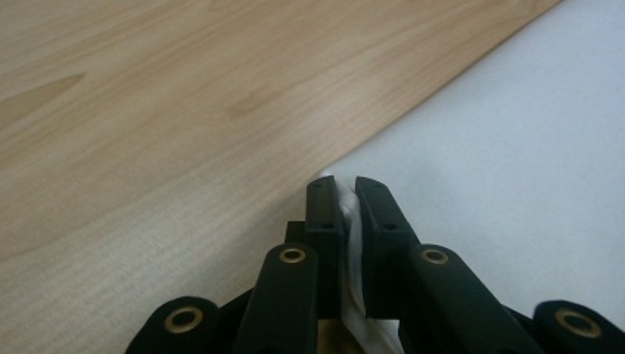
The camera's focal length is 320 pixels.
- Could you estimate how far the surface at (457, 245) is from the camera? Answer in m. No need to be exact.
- About 0.09 m.
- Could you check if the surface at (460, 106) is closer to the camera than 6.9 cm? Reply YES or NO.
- NO.
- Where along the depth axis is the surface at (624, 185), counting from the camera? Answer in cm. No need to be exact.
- About 11 cm.
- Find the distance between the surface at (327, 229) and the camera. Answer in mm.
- About 76 mm.
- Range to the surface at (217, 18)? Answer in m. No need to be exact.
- About 0.15 m.
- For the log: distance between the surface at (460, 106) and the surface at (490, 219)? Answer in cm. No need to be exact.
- About 5 cm.
